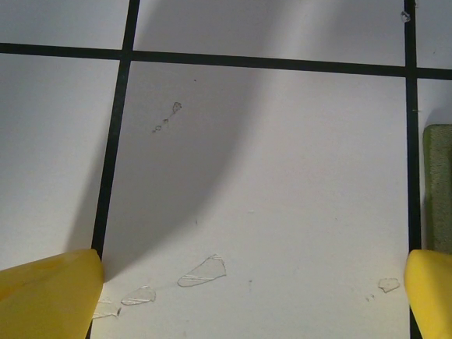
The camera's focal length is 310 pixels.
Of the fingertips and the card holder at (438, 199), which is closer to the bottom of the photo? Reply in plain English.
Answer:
The fingertips are closer to the bottom edge than the card holder at (438, 199).
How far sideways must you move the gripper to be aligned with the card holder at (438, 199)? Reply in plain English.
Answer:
It comes to 5.9 cm right.
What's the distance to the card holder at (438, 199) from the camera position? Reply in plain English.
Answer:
Depth: 9.7 cm.
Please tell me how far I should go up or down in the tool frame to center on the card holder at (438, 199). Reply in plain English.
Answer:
Approximately 1.6 cm up.
